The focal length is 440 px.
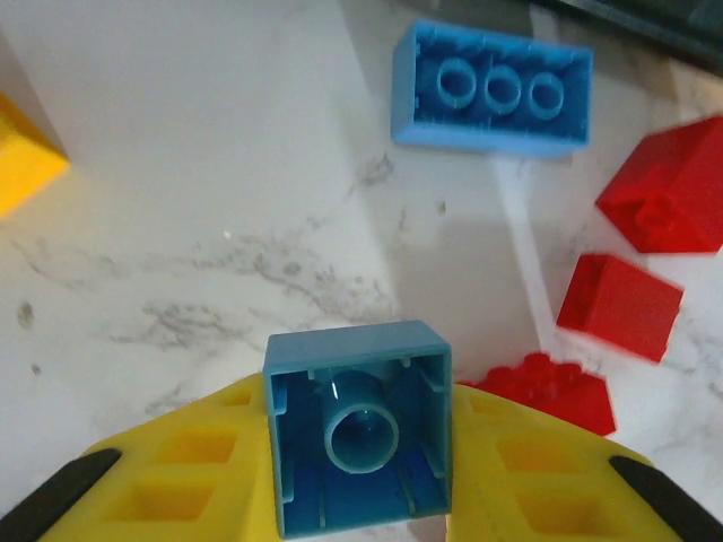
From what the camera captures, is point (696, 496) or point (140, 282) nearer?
point (140, 282)

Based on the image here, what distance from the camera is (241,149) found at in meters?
0.141

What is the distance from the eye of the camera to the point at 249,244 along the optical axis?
0.143 metres

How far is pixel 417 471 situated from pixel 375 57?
13.0cm

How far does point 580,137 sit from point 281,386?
0.126 metres

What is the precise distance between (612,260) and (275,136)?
5.01 inches

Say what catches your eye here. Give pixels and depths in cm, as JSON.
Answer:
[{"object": "small blue lego", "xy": [359, 424], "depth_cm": 7.9}]

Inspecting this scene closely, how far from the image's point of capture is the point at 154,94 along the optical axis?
0.134 m

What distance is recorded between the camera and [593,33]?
0.564 ft

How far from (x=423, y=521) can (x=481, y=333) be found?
7.2 centimetres

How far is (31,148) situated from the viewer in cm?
10.7

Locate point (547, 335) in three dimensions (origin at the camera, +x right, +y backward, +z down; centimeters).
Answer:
(7.3, -17.1, 2.6)

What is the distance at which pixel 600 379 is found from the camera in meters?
0.140

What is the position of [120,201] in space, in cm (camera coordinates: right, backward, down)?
(-7.3, -13.3, -2.0)

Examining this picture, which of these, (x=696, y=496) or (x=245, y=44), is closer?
(x=245, y=44)

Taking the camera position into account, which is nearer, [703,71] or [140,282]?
[140,282]

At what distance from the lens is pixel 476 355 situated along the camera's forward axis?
0.538 feet

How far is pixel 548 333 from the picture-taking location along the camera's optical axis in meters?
0.172
